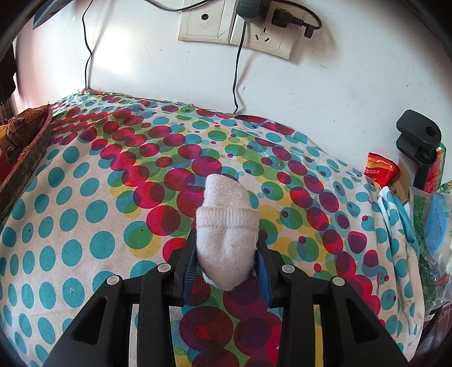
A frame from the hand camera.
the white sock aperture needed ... 36 millimeters
